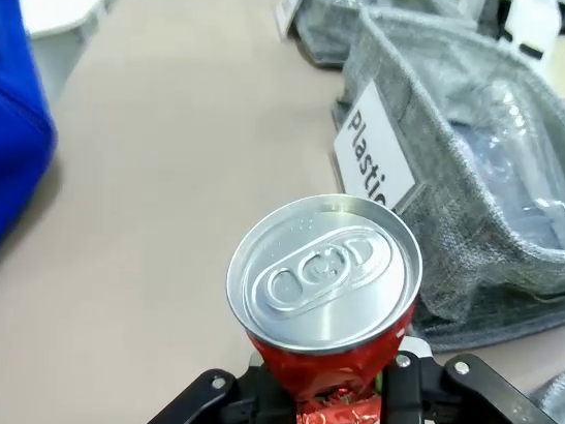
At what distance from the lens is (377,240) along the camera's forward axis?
0.309 feet

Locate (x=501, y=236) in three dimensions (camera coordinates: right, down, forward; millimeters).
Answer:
(98, 10, 148)

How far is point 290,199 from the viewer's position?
301mm

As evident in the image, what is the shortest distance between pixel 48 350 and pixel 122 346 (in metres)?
0.055

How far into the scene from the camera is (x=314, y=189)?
0.310 metres

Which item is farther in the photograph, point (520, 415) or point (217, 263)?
point (217, 263)

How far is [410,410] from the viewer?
0.080m

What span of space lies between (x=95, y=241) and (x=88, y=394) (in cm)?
11.7

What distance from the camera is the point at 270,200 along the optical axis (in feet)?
0.980

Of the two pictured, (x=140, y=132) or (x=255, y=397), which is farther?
(x=140, y=132)

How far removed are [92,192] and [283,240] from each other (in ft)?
0.820

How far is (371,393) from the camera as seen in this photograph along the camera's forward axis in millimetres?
98

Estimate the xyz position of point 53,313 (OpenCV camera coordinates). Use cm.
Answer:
(-15.9, 7.0, 21.9)

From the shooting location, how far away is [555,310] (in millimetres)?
236

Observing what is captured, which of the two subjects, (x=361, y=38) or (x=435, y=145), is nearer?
(x=435, y=145)

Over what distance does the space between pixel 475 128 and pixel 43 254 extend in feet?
1.292

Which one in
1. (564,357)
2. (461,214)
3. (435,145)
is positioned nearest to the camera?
(461,214)

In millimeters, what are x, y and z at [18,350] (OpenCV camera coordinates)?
(-181, 93, 199)

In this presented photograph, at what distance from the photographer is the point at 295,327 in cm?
8.2

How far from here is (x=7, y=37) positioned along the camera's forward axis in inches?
8.72

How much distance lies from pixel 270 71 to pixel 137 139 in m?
0.183

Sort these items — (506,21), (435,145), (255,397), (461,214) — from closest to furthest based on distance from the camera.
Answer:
(255,397) < (461,214) < (435,145) < (506,21)
